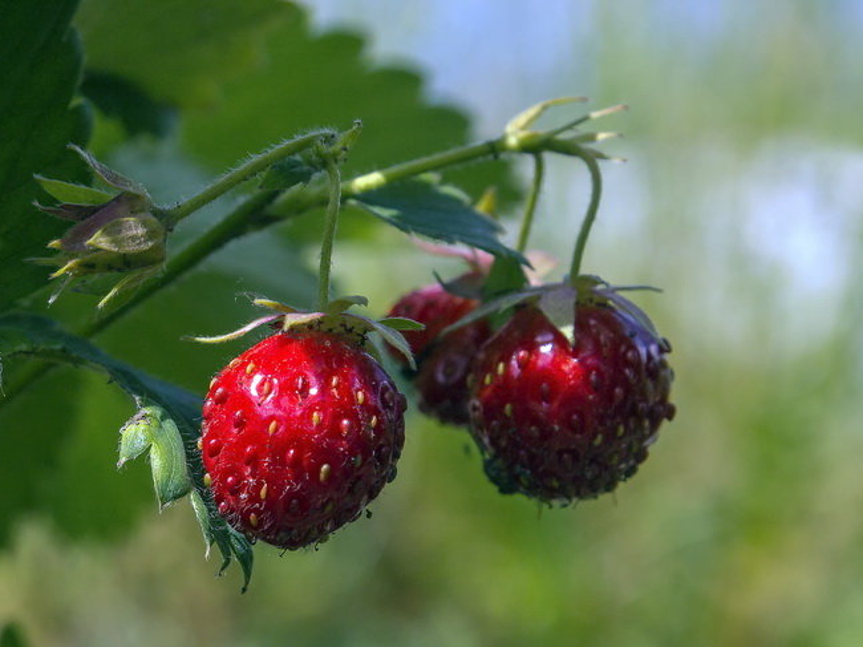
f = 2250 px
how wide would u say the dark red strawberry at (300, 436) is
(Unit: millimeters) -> 17 millimeters
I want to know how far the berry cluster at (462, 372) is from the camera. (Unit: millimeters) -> 213 millimeters
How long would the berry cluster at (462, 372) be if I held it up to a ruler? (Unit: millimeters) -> 42 millimeters
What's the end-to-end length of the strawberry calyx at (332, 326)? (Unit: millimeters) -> 20 millimeters
